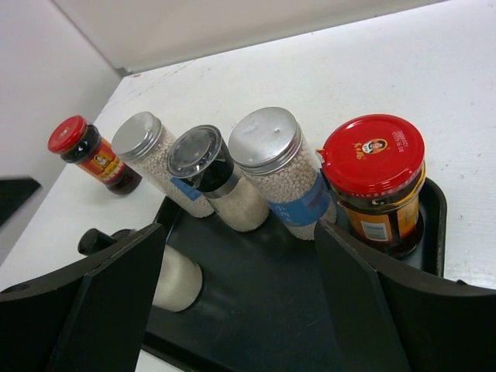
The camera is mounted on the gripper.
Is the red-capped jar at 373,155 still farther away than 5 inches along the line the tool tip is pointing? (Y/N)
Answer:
N.
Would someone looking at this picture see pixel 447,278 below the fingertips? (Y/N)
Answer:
Y.
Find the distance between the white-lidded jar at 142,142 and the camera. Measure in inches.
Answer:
About 12 inches.
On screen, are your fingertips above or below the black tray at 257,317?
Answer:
Above.
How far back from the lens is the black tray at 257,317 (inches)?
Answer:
About 12 inches.
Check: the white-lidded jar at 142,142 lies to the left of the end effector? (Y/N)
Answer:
Y.
